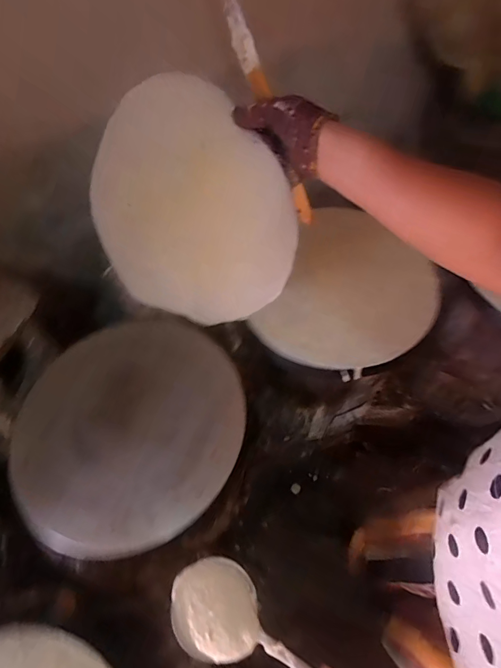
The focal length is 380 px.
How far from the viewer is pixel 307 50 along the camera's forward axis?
3.595ft

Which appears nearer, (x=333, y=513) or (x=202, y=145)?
(x=202, y=145)

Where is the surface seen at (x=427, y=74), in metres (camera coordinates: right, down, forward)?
(0.507, -0.743, 1.091)

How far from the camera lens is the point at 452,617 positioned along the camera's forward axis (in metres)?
0.32

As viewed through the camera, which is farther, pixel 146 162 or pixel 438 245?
pixel 146 162

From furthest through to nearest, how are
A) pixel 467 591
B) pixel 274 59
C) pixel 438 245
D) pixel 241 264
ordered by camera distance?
pixel 274 59
pixel 241 264
pixel 438 245
pixel 467 591

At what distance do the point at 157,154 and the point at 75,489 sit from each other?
0.51m

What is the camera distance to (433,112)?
118.2cm

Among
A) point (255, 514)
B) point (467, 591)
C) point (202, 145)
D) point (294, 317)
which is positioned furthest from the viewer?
point (255, 514)

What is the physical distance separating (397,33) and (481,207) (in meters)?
0.92

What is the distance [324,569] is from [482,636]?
111.0 centimetres

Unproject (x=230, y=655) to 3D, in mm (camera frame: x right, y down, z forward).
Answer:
(-21, 335, 398)

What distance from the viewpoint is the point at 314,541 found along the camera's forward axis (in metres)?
1.27

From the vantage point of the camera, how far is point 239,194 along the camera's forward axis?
552mm

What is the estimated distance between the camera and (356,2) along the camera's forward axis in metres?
0.93

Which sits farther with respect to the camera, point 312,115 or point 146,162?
point 146,162

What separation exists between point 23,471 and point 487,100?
152.1 cm

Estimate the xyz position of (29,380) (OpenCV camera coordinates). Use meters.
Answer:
(-0.471, 0.099, 0.812)

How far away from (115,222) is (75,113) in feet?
1.09

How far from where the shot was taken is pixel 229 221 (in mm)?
585

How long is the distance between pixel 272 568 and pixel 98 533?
90.3 cm

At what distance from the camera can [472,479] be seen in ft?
1.02

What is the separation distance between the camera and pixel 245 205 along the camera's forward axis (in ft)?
1.83
